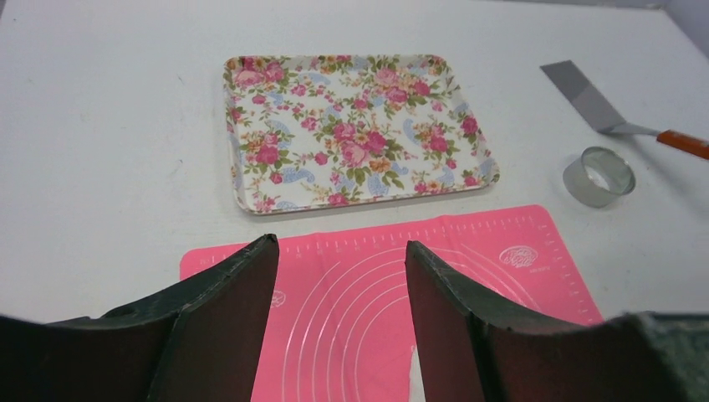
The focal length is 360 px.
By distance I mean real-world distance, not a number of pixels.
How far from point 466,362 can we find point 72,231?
0.37 m

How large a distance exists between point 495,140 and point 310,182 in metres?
0.25

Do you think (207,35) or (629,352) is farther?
(207,35)

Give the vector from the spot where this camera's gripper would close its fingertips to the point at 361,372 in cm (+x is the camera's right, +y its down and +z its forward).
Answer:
(1.3, 12.4, 15.6)

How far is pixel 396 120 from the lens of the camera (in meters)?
0.45

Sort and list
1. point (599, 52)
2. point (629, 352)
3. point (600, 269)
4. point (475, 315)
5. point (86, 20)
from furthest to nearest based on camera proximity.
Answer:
point (599, 52)
point (86, 20)
point (600, 269)
point (475, 315)
point (629, 352)

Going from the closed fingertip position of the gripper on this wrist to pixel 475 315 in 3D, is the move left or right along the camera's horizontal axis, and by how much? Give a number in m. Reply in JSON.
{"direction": "right", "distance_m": 0.030}

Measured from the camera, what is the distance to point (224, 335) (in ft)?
0.30

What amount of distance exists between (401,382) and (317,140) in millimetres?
259

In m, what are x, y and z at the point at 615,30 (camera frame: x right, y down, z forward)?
(0.487, -0.323, 0.660)

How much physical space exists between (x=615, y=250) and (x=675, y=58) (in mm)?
486

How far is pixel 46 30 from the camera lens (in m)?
0.42

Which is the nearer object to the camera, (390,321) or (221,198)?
(390,321)

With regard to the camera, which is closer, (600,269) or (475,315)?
(475,315)

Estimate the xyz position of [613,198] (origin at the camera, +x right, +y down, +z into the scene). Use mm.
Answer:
(310, -9, 425)

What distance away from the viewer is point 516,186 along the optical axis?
1.426 feet

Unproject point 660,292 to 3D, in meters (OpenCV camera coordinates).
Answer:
(0.344, 0.097, 0.400)

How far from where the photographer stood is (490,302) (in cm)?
8.3

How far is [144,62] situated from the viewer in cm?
42.2

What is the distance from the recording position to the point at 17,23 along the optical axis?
0.41 metres

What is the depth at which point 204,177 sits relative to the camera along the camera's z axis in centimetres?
36.6

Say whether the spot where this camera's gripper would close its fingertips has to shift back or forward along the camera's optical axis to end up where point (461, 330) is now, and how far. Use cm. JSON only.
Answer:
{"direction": "back", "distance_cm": 7.6}

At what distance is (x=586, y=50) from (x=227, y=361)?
738mm

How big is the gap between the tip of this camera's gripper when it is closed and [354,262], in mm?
206

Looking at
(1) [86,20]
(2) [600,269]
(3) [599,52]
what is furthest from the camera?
(3) [599,52]

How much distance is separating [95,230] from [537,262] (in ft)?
1.44

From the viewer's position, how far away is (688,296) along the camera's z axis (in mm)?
404
